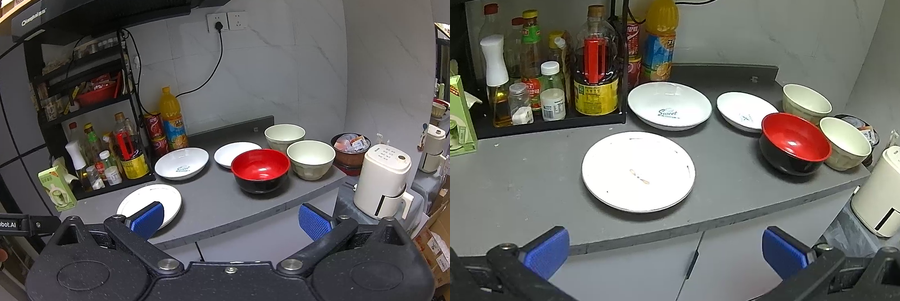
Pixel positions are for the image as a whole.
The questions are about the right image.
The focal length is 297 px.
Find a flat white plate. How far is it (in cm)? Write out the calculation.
Pixel: (639, 171)
Edge pixels: (582, 162), (694, 183)
Size in the image = sqrt((694 - 582)**2 + (183 - 162)**2) = 114 px
Actual size ~ 19.6 cm
Distance from the camera = focal length * actual size / size in the image = 297 * 19.6 / 114 = 51.1 cm
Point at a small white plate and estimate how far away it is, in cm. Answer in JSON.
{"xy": [746, 111], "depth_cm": 74.8}
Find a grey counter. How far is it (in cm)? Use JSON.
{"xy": [510, 187], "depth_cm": 46.8}
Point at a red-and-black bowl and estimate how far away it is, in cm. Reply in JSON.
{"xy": [795, 143], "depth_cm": 63.0}
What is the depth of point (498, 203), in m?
0.438
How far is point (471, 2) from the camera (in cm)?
51.4
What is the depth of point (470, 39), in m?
0.568
